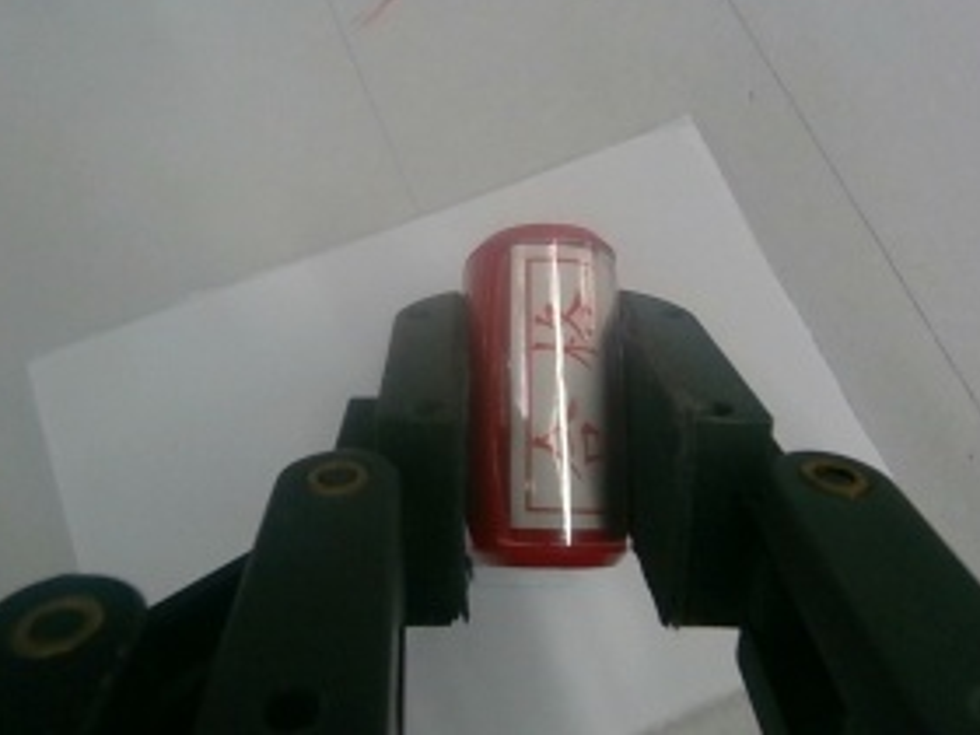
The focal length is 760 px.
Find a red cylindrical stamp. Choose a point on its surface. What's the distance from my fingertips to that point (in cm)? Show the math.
Where the fingertips would meet: pixel (531, 358), depth ≈ 11.2 cm
Red cylindrical stamp: pixel (547, 512), depth ≈ 8.9 cm
Forward = object depth − fingertip depth = 8.9 − 11.2 = -2.3 cm
Right of the fingertips ≈ 0.0 cm
Down from the fingertips ≈ 1.7 cm
Distance = √(forward² + right² + down²) = √((-2.3)² + 0.0² + 1.7²) = 2.9 cm
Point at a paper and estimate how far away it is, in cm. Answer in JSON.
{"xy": [190, 400], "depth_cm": 15.1}
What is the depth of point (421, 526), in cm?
7.7
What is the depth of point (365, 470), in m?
0.072
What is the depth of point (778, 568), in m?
0.070
